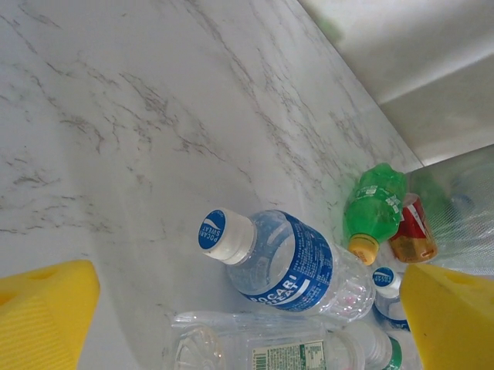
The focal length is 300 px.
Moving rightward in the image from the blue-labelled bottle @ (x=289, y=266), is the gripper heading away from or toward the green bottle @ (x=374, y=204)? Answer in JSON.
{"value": "toward"}

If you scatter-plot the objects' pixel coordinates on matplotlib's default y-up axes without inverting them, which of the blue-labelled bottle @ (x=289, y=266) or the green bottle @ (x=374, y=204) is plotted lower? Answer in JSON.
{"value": "the green bottle"}

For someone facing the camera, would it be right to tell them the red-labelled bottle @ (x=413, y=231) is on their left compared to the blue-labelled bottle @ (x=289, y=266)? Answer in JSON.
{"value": "yes"}

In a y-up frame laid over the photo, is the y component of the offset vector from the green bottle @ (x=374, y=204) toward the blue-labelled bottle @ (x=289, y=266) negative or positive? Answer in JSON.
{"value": "negative"}

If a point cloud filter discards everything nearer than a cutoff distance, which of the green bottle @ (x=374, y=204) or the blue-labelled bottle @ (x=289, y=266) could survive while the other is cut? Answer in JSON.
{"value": "the green bottle"}

